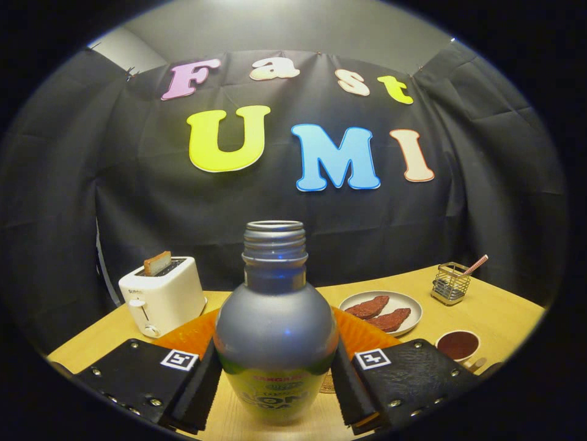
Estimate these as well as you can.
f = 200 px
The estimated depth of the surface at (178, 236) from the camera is 590 mm.
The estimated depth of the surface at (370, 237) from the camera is 683 mm.
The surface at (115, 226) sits 542 mm from the camera.
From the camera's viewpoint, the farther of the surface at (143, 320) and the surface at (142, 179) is the surface at (142, 179).
